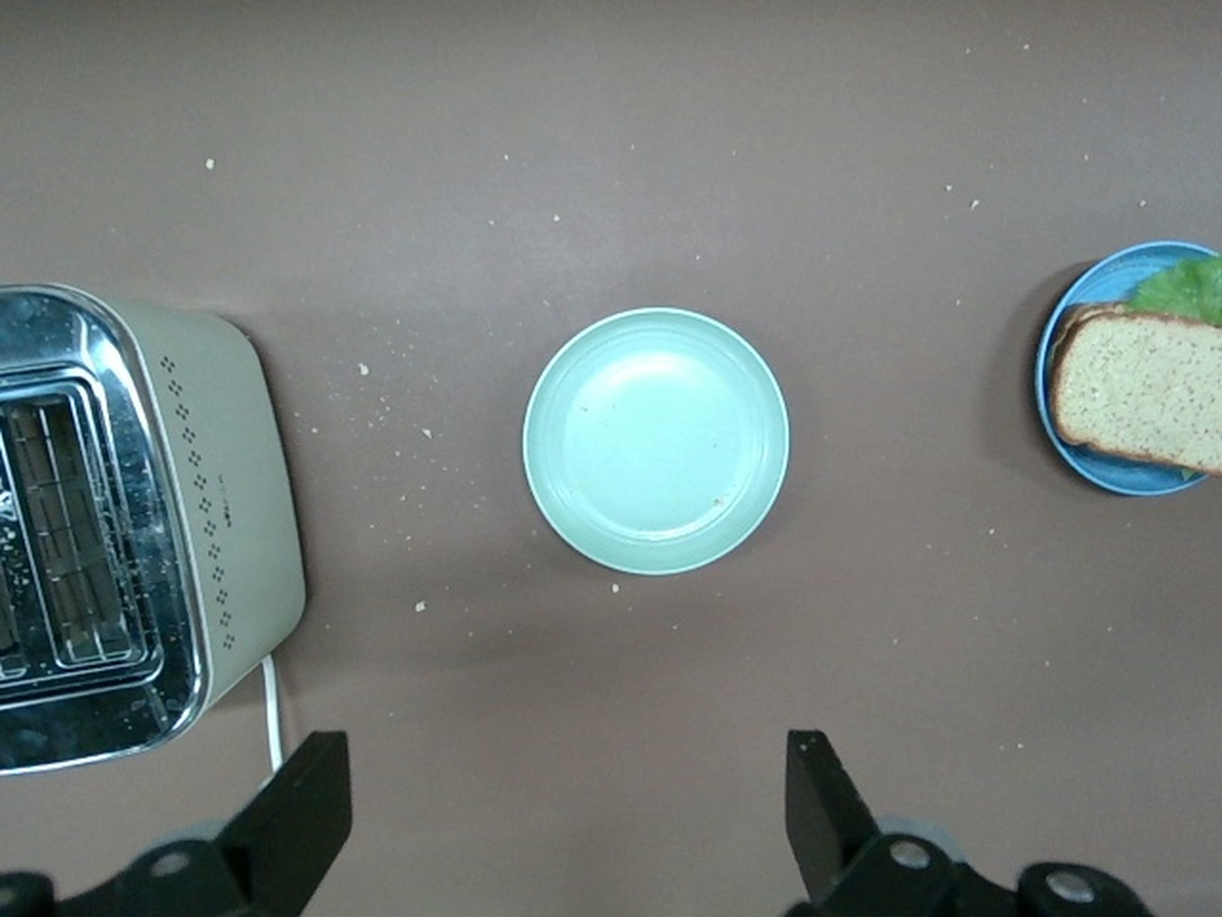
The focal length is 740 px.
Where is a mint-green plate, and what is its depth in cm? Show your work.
Location: (655, 438)
Endpoints: (655, 308), (655, 574)
Size in the image = 574 - 308 = 266 px
True size: about 20.0 cm
Depth = focal length * true size / size in the image = 740 * 20.0 / 266 = 55.6 cm
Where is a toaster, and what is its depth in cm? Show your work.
Location: (149, 553)
Endpoints: (152, 306), (152, 747)
Size in the image = 747 - 306 = 441 px
True size: about 24.0 cm
Depth = focal length * true size / size in the image = 740 * 24.0 / 441 = 40.3 cm
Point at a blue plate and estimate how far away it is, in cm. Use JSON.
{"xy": [1114, 277], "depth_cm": 58.0}
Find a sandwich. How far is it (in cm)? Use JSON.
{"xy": [1135, 392], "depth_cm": 54.8}
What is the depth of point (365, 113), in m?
0.530
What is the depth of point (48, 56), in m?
0.509
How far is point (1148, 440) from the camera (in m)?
0.549
